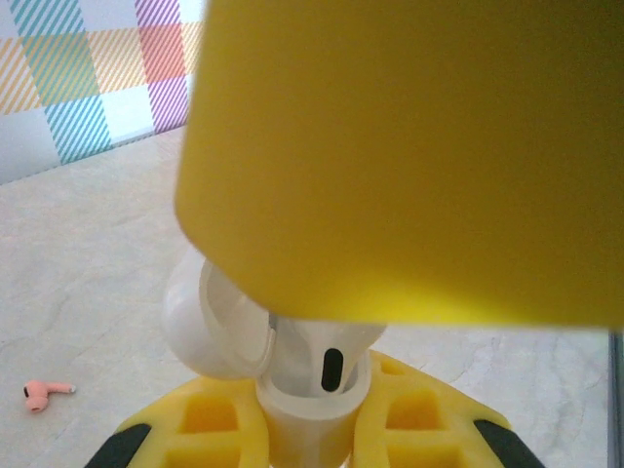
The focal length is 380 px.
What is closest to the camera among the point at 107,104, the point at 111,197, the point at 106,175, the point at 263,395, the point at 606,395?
the point at 263,395

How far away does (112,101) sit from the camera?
2.011 feet

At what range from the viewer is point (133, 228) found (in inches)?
17.94

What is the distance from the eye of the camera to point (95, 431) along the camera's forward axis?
267mm

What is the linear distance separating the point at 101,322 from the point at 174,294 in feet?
1.101

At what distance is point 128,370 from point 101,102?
46.7cm

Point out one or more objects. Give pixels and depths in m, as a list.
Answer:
- white charging case (304, 414): 0.060 m
- white earbud (327, 356): 0.066 m
- lid (210, 327): 0.055 m

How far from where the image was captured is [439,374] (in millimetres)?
332

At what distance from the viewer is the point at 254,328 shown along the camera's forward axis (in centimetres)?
6.7

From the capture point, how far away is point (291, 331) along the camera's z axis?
2.77 inches

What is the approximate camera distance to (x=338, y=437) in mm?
63

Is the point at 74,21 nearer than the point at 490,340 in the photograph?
No

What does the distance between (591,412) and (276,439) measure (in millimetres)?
367

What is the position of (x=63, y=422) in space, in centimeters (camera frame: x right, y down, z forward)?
(-17.3, 13.4, 27.0)

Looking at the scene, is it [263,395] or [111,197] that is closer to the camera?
[263,395]

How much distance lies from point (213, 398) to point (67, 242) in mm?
438

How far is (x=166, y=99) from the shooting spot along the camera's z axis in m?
0.699

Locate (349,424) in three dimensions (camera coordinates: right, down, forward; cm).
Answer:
(0.7, 3.1, 6.3)
